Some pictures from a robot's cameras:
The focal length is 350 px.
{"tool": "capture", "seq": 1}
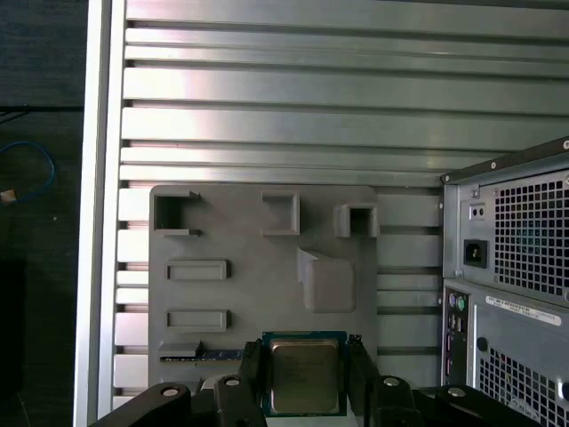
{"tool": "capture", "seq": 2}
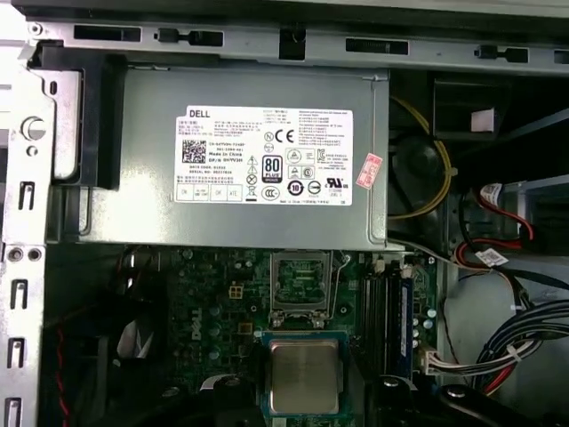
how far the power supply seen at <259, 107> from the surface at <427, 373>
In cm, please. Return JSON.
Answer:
{"estimate_cm": 24.2}
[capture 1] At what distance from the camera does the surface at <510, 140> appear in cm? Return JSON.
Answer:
{"estimate_cm": 35.8}
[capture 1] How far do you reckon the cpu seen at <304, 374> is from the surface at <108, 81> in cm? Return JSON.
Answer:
{"estimate_cm": 34.0}
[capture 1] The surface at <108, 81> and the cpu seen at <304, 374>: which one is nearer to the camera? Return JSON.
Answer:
{"estimate": "cpu seen at <304, 374>"}
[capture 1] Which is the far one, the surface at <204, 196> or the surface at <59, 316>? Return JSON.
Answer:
{"estimate": "surface at <59, 316>"}
